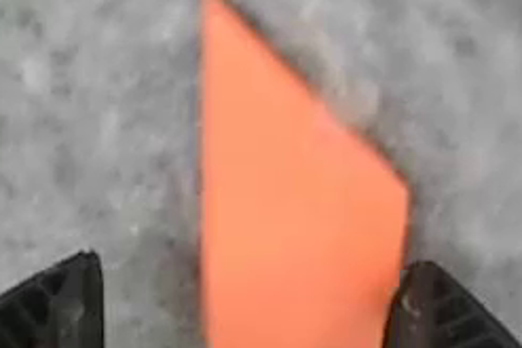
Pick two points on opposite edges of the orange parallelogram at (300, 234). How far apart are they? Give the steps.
True size ≈ 2.7 cm
Opposite edges: (199, 234), (408, 234)
Size in the image = 408 - 199 = 209 px
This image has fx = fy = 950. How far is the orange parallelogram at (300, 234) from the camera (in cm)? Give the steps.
Depth = focal length · true size / size in the image = 950 · 2.7 / 209 = 12.3 cm
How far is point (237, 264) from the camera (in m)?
0.12
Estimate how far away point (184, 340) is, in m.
0.14
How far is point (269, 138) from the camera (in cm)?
11.7
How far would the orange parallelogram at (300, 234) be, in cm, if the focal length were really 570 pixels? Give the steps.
Depth = focal length · true size / size in the image = 570 · 2.7 / 209 = 7.4 cm
